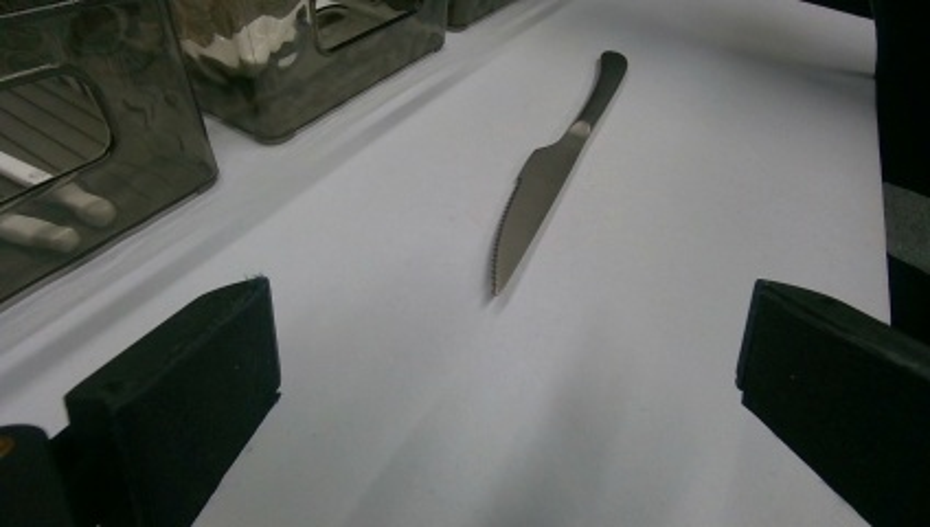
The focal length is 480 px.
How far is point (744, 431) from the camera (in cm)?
15.1
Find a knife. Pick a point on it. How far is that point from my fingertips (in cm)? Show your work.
Where the fingertips would meet: pixel (505, 295), depth ≈ 11.4 cm
Knife: pixel (547, 170), depth ≈ 23.0 cm
Ahead = object depth − fingertip depth = 23.0 − 11.4 = 11.6 cm
Right of the fingertips ≈ 3.0 cm
Down from the fingertips ≈ -5.3 cm
Total distance = √(ahead² + right² + down²) = √(11.6² + 3.0² + (-5.3)²) = 13.1 cm
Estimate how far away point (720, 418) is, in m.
0.153
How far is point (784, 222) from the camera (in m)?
0.223
